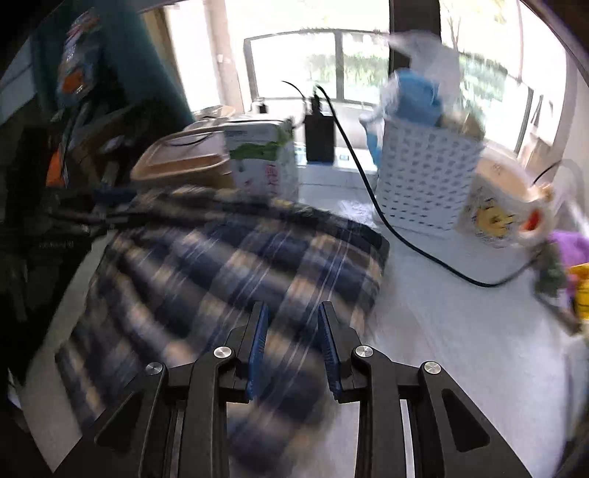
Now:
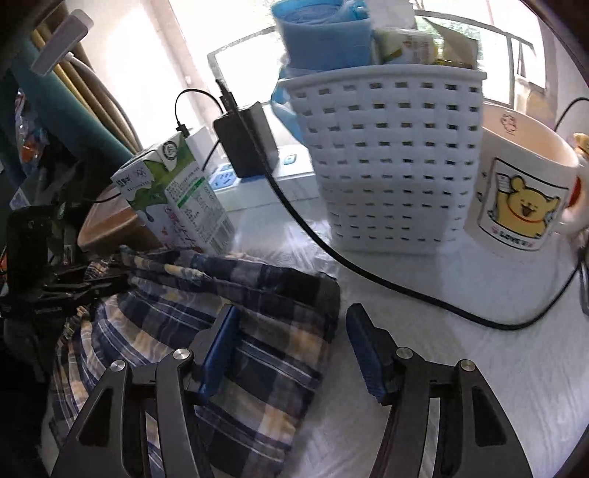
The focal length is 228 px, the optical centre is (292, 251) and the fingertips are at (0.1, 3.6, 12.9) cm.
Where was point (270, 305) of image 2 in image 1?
[356, 242]
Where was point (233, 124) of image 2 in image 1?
[318, 122]
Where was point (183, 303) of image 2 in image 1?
[283, 232]
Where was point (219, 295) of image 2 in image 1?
[316, 230]
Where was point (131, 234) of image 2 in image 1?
[204, 178]
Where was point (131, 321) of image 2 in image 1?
[224, 243]
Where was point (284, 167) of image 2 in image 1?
[340, 161]
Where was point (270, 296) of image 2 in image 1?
[356, 236]
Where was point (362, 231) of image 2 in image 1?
[397, 212]
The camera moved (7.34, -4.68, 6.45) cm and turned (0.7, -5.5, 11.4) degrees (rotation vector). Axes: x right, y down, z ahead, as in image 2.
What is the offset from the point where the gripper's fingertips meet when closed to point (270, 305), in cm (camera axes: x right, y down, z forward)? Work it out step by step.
Same point in image 1: (356, 242)
Lens distortion: small
Corrected for the turn = (356, 242) rotated by (-0.7, 5.5, -11.4) degrees = (377, 229)
Shift in x = 377 - 270 = 107 px
Pixels from centre = 377 - 292 = 85 px
Depth = (focal length * move right - pixels from centre * move ahead) / shift = (228 * 7.34 - 85 * 6.45) / 107 = (1673.52 - 548.25) / 107 = 1125.27 / 107 = 10.5 cm
Right of the camera = (x - centre x) * depth / focal length = (270 - 292) * 10.5 / 228 = -1.0 cm
Down from the camera = (y - centre y) * depth / focal length = (305 - 251) * 10.5 / 228 = 2.5 cm
Offset = (right, down, depth) - fingertips = (-1.0, 2.5, 10.5) - (0.1, 3.6, 12.9) = (-1.1, -1.1, -2.4) cm
Between the fingers? maybe
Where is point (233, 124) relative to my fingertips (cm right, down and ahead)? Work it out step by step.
Same point in image 1: (318, 122)
Lens distortion: too large to triangulate
Depth ≈ 17.4 cm
Right of the camera ≈ -5.2 cm
Down from the camera ≈ -11.2 cm
Offset = (right, down, depth) - fingertips = (-5.2, -11.2, 17.4) - (0.1, 3.6, 12.9) = (-5.3, -14.8, 4.5) cm
Between the fingers? no
